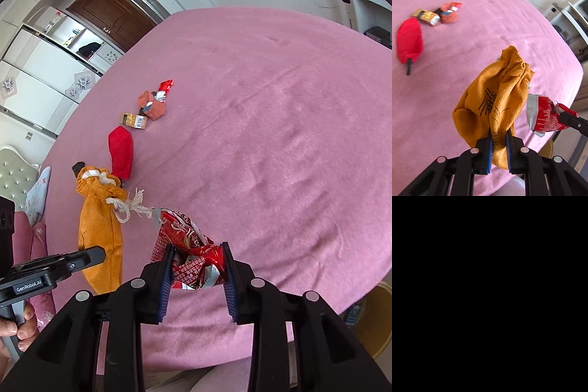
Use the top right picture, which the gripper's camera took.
1. The spot at (564,151) farther than the red wrapper near (542,116) by? Give it in inches.
Around 19.4 in
2. How far from the camera would you say the orange drawstring bag near (495,98) is? Give it in inches.
Around 3.9 in
3. What's the camera depth reading for the pink bed near (463,38)? Give it in inches.
Around 11.2 in
4. If I'm looking through this camera, how far away is the spot at (421,135)? Give it in inches.
Around 7.8 in
